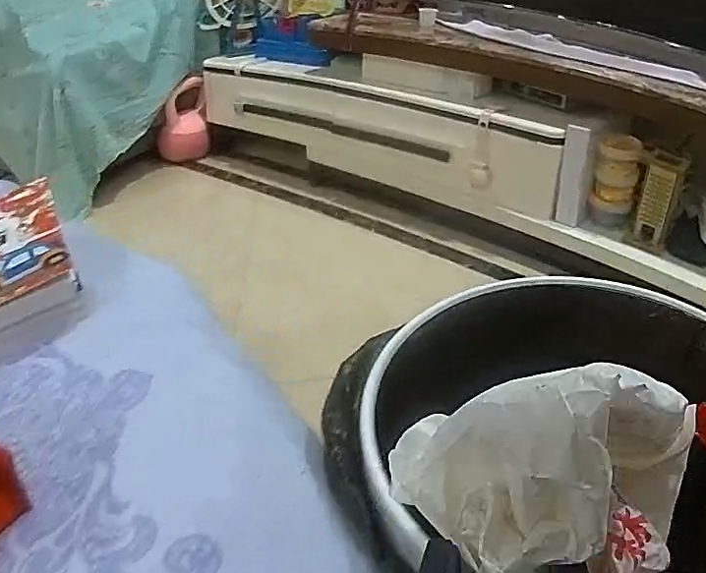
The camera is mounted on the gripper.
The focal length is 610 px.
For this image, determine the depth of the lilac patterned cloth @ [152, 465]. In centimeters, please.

23.7 centimeters

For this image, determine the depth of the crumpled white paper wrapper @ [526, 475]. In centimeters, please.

9.6 centimeters

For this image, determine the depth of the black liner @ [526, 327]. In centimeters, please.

30.1 centimeters

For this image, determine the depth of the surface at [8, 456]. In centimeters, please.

21.8 centimeters

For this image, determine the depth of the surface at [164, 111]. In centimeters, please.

179.2 centimeters

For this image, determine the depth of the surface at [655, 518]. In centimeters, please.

9.7 centimeters

